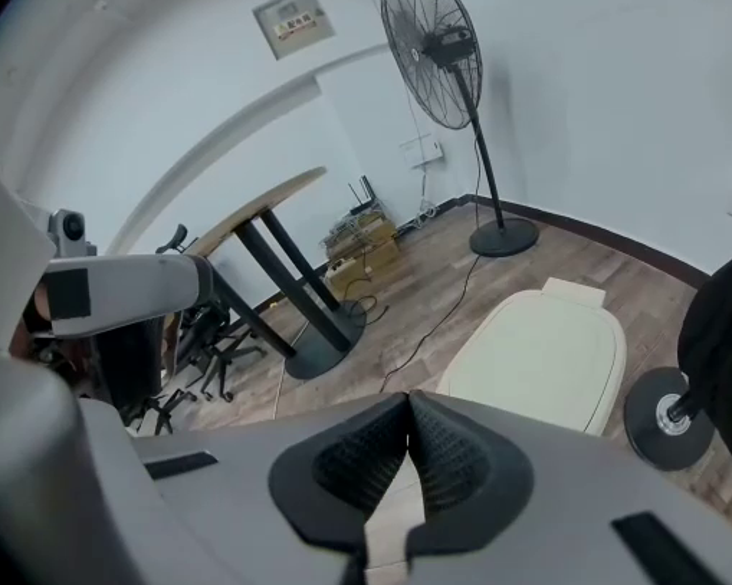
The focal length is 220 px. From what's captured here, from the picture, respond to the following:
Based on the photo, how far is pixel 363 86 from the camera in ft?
4.613

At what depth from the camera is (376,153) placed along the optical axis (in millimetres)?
1693

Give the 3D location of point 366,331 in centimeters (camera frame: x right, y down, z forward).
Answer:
(-0.2, 21.6, 122.3)

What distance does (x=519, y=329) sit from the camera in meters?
0.298

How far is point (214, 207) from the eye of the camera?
180.8cm

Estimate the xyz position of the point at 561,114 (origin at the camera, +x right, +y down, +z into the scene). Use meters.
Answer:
(0.867, -0.839, 0.593)

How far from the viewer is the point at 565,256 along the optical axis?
811 millimetres

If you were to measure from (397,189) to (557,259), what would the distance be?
56.66 inches

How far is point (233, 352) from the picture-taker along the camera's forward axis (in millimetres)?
1626

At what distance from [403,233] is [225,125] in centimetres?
183.0

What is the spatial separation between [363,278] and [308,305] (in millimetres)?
722

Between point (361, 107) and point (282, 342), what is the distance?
189.0 cm

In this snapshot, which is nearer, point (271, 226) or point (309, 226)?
point (271, 226)

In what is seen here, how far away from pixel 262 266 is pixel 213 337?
1.101 metres

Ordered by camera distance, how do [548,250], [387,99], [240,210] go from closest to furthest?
[240,210] → [548,250] → [387,99]

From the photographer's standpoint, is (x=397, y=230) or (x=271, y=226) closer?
(x=271, y=226)

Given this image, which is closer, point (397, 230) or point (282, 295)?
point (397, 230)

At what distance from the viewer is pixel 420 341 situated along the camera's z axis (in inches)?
37.81

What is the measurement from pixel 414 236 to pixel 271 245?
1343mm

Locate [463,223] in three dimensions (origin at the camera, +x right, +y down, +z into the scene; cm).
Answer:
(76.9, -55.6, 159.3)

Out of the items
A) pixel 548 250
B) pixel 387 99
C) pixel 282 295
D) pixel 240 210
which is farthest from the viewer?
pixel 282 295

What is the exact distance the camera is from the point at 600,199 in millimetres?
635

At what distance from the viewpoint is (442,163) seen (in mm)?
1736
